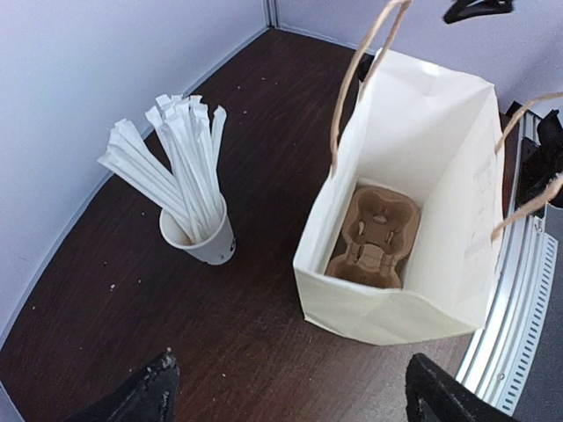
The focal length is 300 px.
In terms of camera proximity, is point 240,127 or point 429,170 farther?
point 240,127

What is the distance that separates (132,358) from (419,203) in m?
0.493

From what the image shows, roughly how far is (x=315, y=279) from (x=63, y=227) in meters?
0.582

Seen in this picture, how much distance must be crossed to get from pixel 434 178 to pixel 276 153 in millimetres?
275

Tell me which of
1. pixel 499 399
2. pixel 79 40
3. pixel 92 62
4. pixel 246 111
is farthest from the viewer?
pixel 246 111

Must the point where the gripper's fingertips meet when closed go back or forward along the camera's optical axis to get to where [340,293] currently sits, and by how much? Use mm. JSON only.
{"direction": "forward", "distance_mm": 69}

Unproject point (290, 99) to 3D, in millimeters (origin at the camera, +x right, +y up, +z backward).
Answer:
(3, 247, -575)

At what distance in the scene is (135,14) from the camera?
1.351 feet

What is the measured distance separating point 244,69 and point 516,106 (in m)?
0.683

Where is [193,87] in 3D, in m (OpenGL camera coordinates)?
(-0.227, 0.313, -0.628)

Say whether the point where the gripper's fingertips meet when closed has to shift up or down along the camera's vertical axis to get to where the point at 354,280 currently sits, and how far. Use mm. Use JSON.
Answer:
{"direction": "down", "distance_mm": 31}

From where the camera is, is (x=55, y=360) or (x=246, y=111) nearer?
(x=55, y=360)

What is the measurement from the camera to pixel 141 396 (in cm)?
6.6

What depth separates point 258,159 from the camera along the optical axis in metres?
0.512

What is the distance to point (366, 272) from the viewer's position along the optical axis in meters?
0.375

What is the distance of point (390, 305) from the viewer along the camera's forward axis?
0.163 m

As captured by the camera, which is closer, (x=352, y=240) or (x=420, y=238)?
(x=420, y=238)

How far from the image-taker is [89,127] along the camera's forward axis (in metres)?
0.459

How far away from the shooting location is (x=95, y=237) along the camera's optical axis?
46.9 centimetres

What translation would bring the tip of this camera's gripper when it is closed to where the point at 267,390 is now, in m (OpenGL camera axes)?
(-0.030, -0.176, -0.258)

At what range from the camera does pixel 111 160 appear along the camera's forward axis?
0.256m

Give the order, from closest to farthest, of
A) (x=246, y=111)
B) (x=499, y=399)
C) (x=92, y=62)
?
1. (x=499, y=399)
2. (x=92, y=62)
3. (x=246, y=111)

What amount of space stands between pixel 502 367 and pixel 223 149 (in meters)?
0.601

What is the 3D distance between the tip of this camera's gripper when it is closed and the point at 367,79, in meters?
0.200

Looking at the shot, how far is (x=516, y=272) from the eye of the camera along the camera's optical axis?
0.387 meters

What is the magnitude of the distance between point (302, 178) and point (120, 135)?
299 millimetres

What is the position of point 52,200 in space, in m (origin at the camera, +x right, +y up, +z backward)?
(-0.458, 0.037, -0.446)
